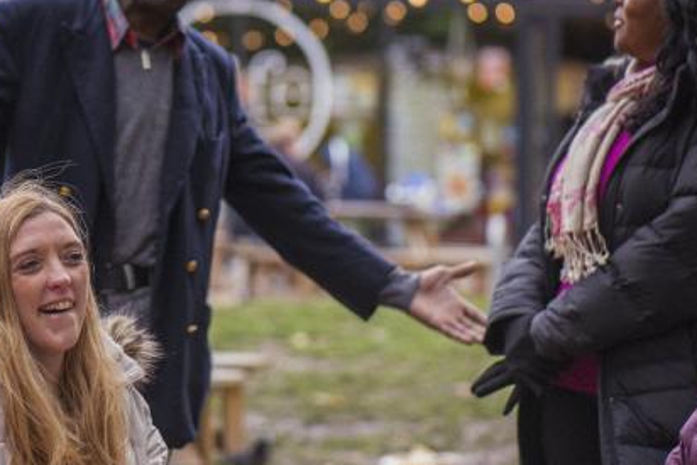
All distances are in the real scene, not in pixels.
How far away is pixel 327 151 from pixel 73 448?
18.1 m

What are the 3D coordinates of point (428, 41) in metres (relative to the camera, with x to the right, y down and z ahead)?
(0.84, -2.00, 21.52)

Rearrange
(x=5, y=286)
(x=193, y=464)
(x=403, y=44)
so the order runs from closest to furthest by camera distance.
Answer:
1. (x=5, y=286)
2. (x=193, y=464)
3. (x=403, y=44)

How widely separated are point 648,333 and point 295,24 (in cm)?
1627

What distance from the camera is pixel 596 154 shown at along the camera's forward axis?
4928 millimetres

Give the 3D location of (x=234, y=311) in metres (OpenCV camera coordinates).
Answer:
(-0.86, 0.60, 15.52)

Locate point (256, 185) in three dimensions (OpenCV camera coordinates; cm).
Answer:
(-25, -13, 564)

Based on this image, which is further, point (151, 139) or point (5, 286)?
point (151, 139)

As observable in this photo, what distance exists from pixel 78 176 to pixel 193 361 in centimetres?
60

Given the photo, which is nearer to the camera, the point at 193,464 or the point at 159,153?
the point at 159,153

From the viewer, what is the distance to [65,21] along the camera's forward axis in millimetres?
5247

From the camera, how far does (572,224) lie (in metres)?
4.94

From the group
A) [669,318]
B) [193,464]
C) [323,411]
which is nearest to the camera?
[669,318]

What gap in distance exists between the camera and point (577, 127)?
16.7 feet

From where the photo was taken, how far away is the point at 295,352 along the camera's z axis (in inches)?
549

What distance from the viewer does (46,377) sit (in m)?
3.82

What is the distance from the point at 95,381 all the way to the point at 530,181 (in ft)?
57.3

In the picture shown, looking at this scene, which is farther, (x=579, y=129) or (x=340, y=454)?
(x=340, y=454)

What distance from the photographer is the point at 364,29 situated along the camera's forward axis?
21.4 metres

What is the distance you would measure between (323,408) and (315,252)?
6.32 m

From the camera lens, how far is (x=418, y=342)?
47.1 feet

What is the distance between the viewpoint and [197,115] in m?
5.29

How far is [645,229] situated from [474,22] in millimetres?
16743
